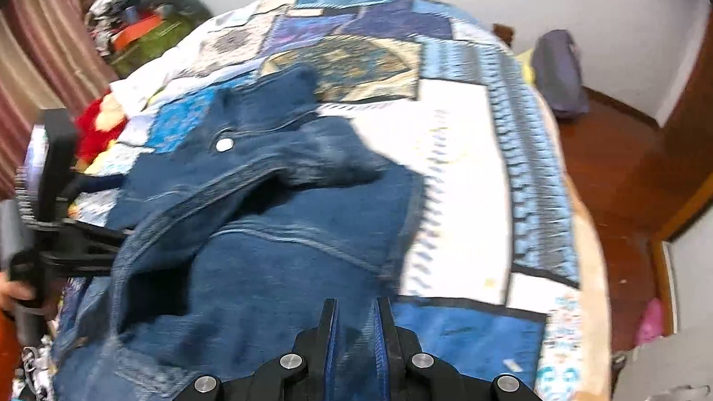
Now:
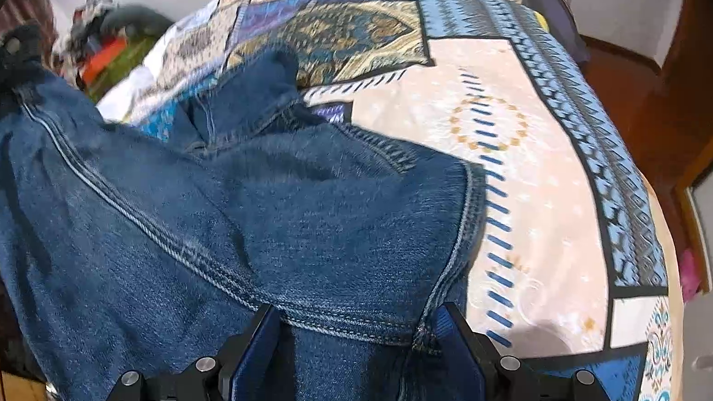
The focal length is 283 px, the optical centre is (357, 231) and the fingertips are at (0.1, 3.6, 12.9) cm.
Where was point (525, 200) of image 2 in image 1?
[454, 197]
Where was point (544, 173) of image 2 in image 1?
[473, 182]
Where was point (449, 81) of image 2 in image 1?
[426, 113]
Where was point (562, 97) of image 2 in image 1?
[514, 135]
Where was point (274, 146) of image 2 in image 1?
[291, 139]
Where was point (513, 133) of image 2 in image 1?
[459, 154]
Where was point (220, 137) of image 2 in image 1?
[248, 126]
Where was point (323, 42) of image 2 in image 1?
[340, 68]
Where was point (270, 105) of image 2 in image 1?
[293, 110]
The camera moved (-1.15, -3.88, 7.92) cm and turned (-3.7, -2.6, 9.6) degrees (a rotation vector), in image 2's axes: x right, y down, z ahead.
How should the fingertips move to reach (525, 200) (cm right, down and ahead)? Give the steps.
Same point in image 1: (454, 197)
Lens distortion: too large to triangulate
Estimated depth ≈ 13.9 cm
Right of the camera ≈ 9.5 cm
Down from the camera ≈ -1.8 cm
From the fingertips = (right, down, depth) − fingertips = (9.5, -1.8, 13.9) − (0.1, 3.6, 12.9) = (9.4, -5.4, 1.0) cm
Would the fingertips close on that exact spot? no
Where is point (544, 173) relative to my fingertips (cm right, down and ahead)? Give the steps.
Same point in image 1: (473, 182)
Lens distortion: too large to triangulate
Estimated depth ≈ 14.0 cm
Right of the camera ≈ 11.2 cm
Down from the camera ≈ -3.5 cm
From the fingertips = (right, down, depth) − fingertips = (11.2, -3.5, 14.0) − (0.1, 3.6, 12.9) = (11.1, -7.1, 1.1) cm
Would the fingertips close on that exact spot? no
